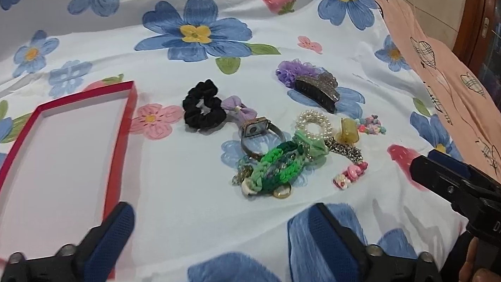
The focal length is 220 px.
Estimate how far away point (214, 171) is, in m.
0.238
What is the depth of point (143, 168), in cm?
23.7
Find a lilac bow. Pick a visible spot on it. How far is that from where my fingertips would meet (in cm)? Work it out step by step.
Where the fingertips would meet: at (220, 200), depth ~ 13.1 cm
Lilac bow: at (232, 104), depth ~ 28.6 cm
Forward = object depth - fingertip depth = 28.6 - 13.1 = 15.5 cm
Right of the fingertips ~ 1.5 cm
Down from the fingertips ~ -8.6 cm
Straight-line distance = sqrt(forward**2 + right**2 + down**2) = sqrt(15.5**2 + 1.5**2 + (-8.6)**2) = 17.8 cm
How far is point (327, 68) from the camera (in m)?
0.447
